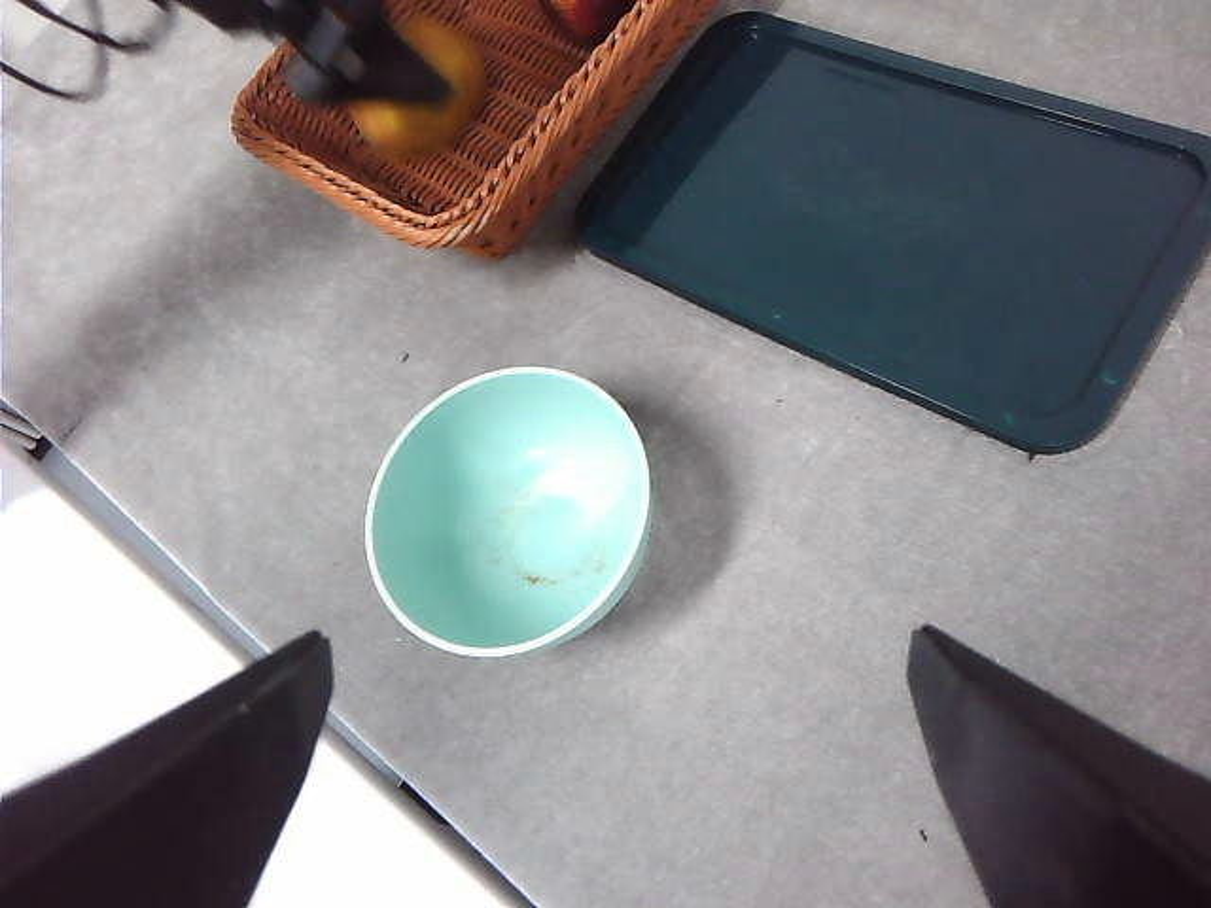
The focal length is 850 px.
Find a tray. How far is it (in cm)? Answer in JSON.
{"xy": [909, 226], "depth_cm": 39.2}
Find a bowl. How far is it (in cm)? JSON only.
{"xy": [506, 511], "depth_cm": 39.7}
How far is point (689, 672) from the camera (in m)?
0.347
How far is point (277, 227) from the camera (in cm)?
51.3
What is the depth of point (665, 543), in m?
0.372
